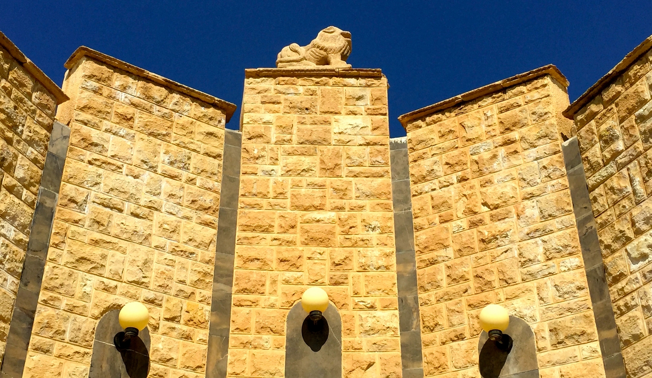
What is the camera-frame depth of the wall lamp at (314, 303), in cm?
882.0
